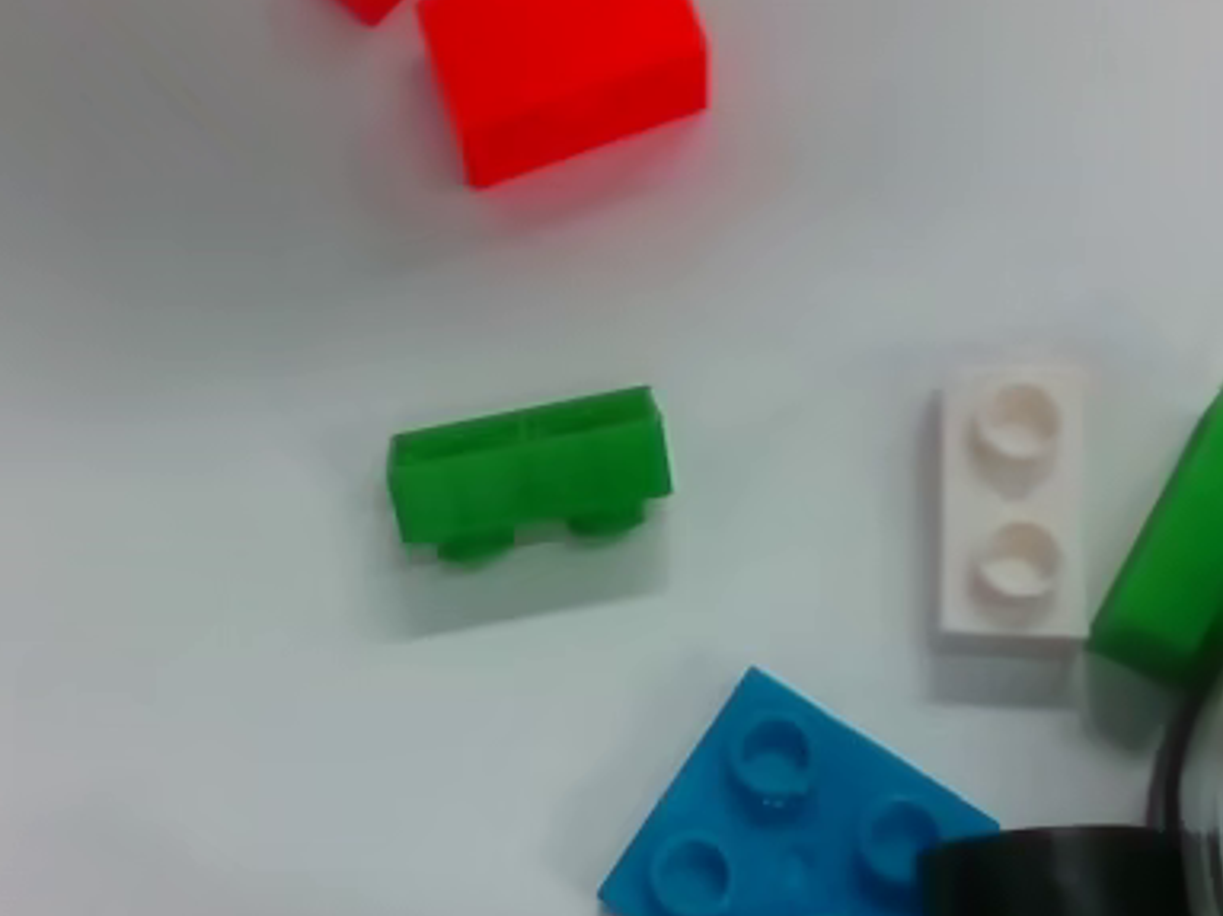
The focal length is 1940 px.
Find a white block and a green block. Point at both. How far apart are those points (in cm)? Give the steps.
White block: at (1017, 505), depth ≈ 21.8 cm
Green block: at (531, 470), depth ≈ 21.9 cm
Gap across the image ≈ 5.4 cm
Depth gap = 21.9 - 21.8 = 0.1 cm
Distance = √(gap across the image² + depth gap²) = √(5.4² + 0.1²) = 5.4 cm
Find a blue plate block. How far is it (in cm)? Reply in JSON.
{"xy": [799, 860], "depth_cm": 20.7}
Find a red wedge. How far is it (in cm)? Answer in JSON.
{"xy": [566, 68], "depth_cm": 23.3}
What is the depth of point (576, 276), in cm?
23.8
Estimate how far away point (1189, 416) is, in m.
0.225
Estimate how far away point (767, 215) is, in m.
0.237
